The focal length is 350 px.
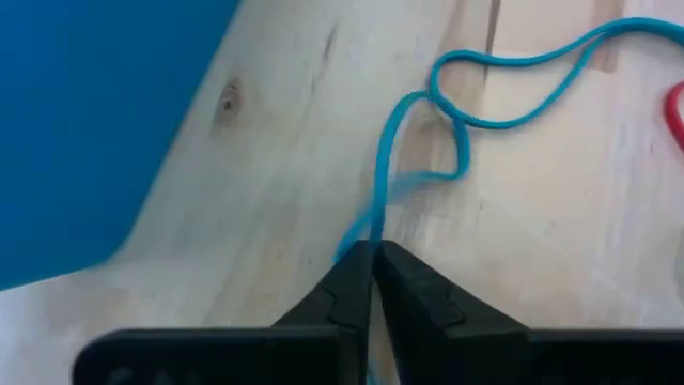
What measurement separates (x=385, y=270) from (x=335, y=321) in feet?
0.118

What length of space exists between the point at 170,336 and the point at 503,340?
3.6cm

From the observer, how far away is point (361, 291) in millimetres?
72

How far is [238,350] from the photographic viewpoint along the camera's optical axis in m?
0.035

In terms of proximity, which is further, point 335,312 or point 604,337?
point 335,312

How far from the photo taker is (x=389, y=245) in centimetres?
10.2

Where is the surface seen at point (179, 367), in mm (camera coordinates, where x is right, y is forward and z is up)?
(-17, 35, -18)

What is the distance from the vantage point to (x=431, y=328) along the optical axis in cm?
6.1

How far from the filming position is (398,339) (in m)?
0.084

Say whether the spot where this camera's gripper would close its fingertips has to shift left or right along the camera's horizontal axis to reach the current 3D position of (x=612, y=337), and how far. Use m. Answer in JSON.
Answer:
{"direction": "right", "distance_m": 0.017}

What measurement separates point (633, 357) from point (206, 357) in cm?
4.4

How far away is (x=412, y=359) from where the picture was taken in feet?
0.239

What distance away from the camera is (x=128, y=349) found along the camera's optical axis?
34mm

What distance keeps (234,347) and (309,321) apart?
25mm

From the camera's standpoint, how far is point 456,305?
0.065 metres

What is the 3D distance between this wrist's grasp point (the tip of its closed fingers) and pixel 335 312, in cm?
4.9

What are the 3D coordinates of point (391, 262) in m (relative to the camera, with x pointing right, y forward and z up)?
(0.012, 0.089, -0.017)

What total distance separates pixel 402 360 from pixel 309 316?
33 millimetres

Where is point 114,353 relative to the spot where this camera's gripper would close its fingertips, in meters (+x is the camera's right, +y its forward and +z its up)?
(-0.033, -0.075, 0.003)

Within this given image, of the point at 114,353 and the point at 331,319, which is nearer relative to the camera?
the point at 114,353

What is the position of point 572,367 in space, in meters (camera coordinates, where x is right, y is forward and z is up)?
(0.024, 0.036, -0.018)

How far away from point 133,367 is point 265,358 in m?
0.014

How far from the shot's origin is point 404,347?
0.255ft

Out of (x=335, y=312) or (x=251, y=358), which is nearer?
(x=251, y=358)
